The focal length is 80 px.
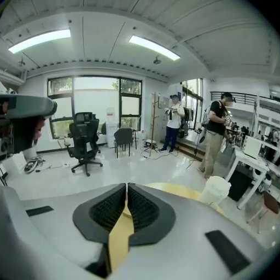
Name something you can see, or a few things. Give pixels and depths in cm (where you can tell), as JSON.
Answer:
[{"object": "table", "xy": [182, 191], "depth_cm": 38.5}, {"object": "cup", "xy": [216, 191]}]

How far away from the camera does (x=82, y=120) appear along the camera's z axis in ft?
3.590

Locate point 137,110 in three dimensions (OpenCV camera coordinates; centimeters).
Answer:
(-8.4, -126.5, 341.2)

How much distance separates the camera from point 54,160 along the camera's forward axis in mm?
1500

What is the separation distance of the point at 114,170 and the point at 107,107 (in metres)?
2.306

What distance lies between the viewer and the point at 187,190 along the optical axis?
39.3 cm

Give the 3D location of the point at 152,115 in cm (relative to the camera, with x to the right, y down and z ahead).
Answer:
(46.1, -90.6, 298.5)

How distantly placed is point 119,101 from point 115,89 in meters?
0.481

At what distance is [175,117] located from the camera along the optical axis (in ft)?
7.324

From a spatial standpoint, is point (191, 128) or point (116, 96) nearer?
point (116, 96)

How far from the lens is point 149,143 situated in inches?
115.19

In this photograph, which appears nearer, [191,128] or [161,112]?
[161,112]

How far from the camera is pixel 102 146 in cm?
272.6

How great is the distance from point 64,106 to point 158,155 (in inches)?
136.96

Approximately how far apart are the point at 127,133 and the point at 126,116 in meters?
1.624

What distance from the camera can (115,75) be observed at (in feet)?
7.935

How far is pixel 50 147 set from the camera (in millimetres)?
1836

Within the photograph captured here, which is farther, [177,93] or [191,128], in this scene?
[191,128]
